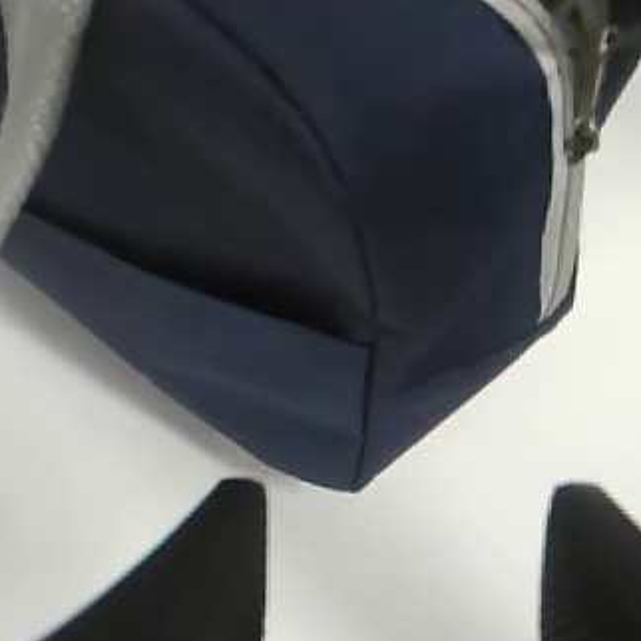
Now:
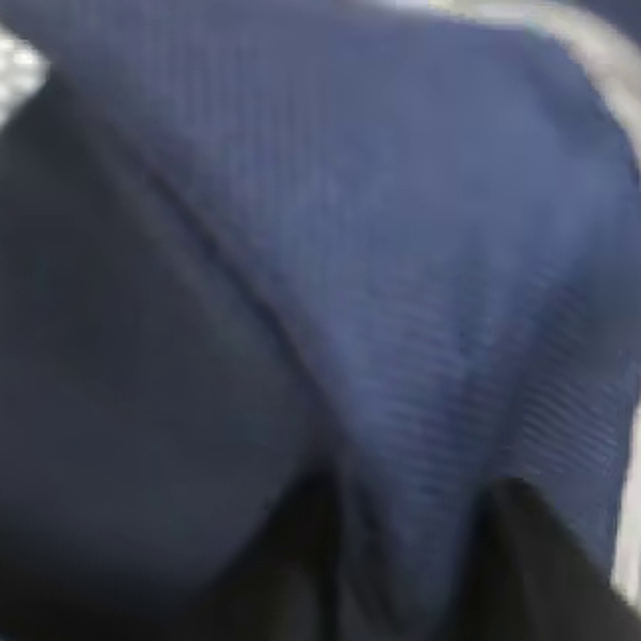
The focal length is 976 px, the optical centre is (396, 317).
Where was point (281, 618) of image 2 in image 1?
on the gripper
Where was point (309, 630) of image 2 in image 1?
on the gripper
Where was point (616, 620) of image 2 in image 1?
on the gripper
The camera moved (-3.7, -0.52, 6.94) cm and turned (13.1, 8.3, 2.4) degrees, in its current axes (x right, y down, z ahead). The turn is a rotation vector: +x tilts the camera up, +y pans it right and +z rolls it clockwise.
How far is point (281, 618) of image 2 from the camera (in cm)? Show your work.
In image 1: it moves with the camera, so can't triangulate
Depth by eye ≈ 9.1 cm
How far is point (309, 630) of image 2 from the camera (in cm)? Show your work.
In image 1: it moves with the camera, so can't triangulate
Depth by eye ≈ 9.9 cm
